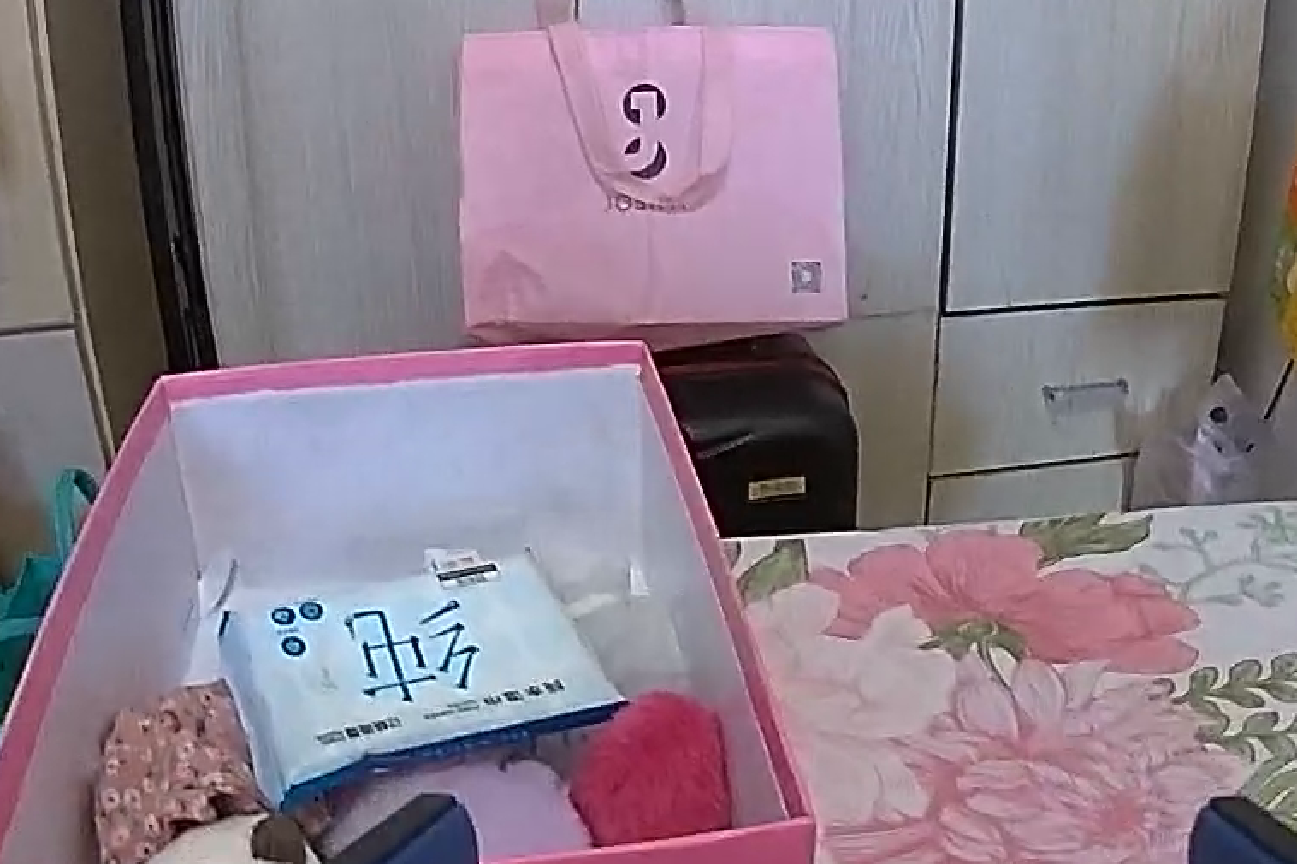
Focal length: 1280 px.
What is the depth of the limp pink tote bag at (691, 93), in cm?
106.0
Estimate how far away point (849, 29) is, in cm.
111.1
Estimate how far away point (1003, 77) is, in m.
1.173
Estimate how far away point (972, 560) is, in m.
0.590
